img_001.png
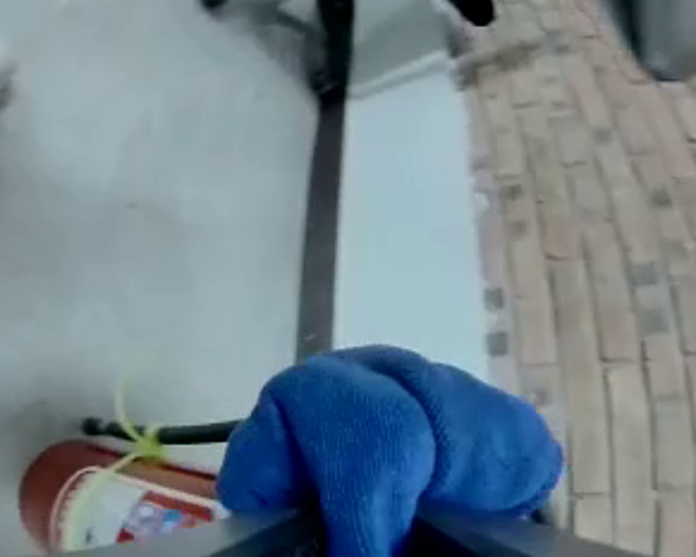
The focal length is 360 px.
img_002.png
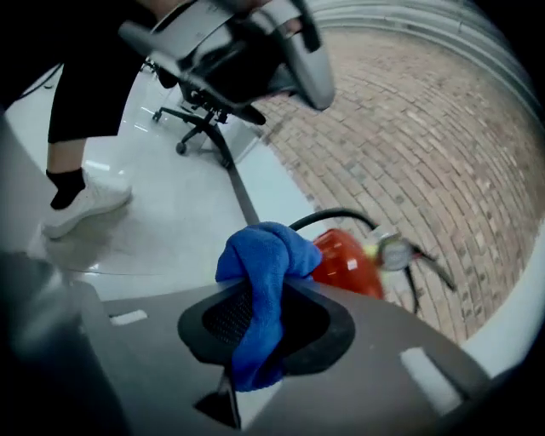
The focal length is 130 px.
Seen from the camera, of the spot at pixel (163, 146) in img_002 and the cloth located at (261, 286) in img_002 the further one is the spot at pixel (163, 146) in img_002.
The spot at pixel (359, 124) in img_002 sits 0.472 m from the camera.
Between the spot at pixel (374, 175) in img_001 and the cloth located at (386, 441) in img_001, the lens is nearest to the cloth located at (386, 441) in img_001.
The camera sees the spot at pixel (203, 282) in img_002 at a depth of 0.338 m.
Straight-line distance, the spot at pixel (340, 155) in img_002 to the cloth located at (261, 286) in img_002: 0.628 m.
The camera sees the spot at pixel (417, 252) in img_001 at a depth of 0.608 m.
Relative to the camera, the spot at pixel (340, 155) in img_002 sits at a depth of 0.516 m.
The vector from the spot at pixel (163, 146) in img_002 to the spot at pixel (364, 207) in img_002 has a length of 1.001 m.
